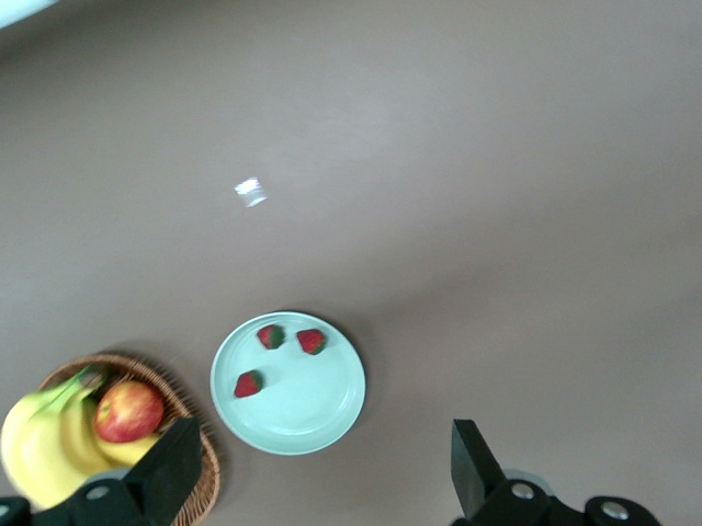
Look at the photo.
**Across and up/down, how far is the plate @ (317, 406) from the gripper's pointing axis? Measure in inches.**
It's 1.6 in to the left and 6.2 in down.

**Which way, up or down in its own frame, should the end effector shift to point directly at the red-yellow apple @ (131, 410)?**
You'd move down.

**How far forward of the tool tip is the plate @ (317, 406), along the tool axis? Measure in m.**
About 0.392 m along the axis.

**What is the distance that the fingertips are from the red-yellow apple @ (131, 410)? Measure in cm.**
44.8 cm.

